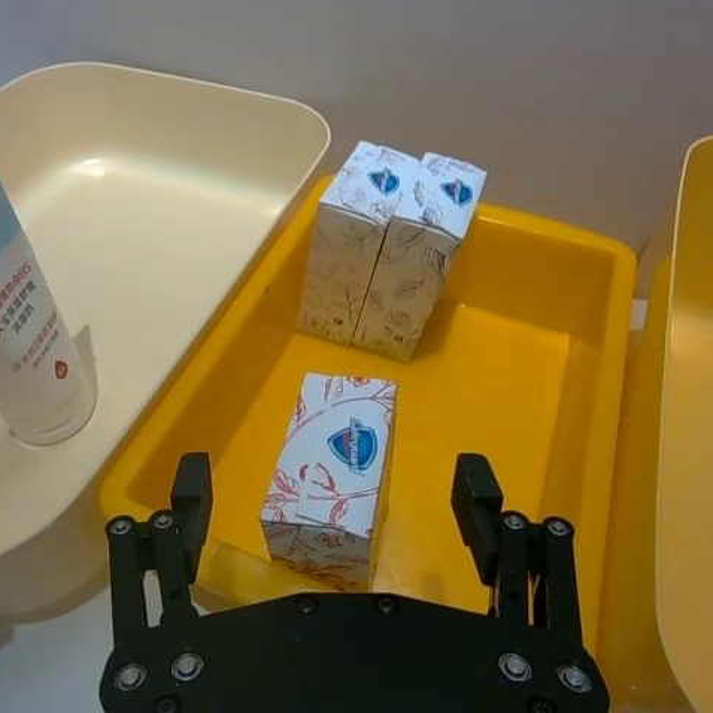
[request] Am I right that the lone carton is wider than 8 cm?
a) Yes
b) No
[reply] b)
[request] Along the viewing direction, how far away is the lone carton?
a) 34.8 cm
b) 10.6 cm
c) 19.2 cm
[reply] c)
